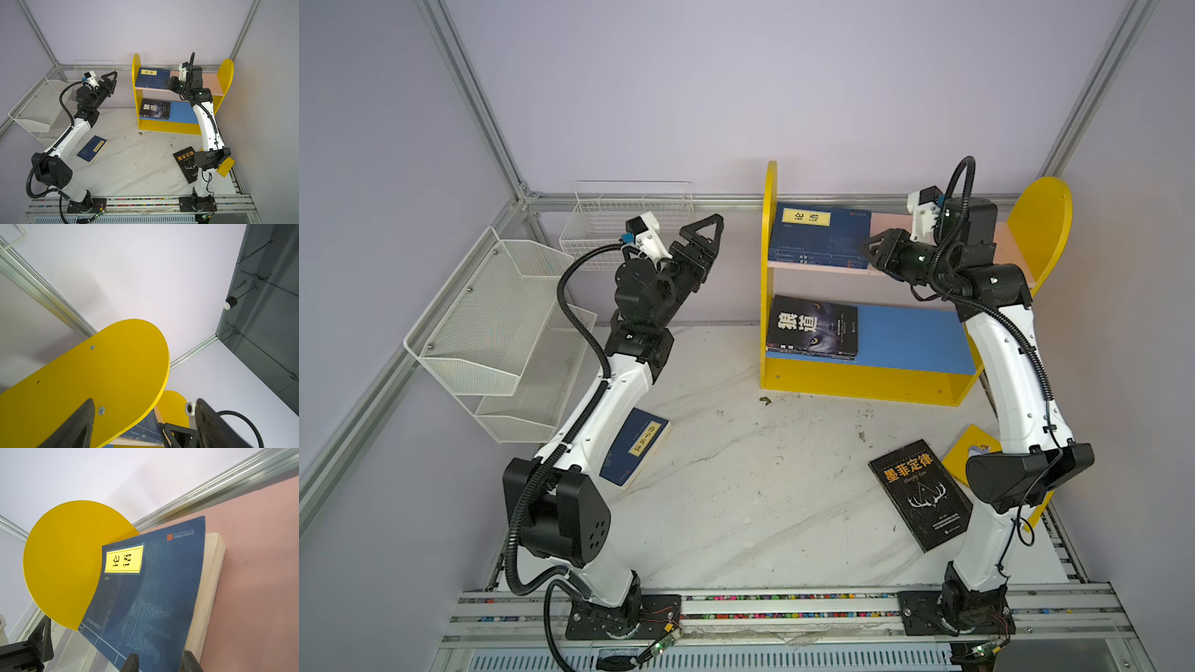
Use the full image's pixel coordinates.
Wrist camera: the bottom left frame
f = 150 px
<question>How should the TCP move, along its own three axes, to reach the navy paperback at (150, 596)? A rough figure will do.</question>
<answer>Left 1 centimeter, up 1 centimeter, forward 6 centimeters.</answer>
